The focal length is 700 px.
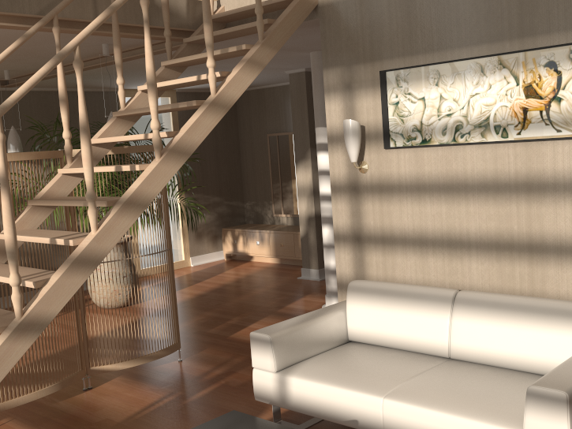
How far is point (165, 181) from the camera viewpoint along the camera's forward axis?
3781 millimetres

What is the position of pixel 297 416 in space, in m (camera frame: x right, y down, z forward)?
(0.07, 1.18, 4.08)

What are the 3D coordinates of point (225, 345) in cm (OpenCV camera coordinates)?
(-49, 105, 568)

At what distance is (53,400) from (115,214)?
1.81m

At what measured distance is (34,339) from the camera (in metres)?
3.27

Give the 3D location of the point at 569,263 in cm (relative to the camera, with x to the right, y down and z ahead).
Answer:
(151, 26, 367)

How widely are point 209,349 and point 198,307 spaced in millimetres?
1529

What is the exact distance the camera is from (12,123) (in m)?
7.84

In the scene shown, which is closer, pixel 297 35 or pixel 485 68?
pixel 485 68

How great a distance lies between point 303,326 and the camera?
12.8 ft

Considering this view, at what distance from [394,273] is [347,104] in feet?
3.75

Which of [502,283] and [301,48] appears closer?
[502,283]

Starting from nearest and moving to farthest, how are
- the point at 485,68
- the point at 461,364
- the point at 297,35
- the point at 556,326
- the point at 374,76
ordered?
the point at 556,326
the point at 461,364
the point at 485,68
the point at 374,76
the point at 297,35

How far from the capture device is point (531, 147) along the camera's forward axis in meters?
3.74

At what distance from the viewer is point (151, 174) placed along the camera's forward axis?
12.2 feet

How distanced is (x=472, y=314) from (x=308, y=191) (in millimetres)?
4510

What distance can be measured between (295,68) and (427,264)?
13.0ft

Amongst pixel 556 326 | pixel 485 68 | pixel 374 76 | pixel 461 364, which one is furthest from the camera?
pixel 374 76

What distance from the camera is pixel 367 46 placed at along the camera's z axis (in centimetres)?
441

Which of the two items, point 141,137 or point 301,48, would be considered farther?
point 301,48

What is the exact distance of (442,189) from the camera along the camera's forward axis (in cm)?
416

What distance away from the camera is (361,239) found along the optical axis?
15.2ft

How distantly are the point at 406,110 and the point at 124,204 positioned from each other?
1.79m
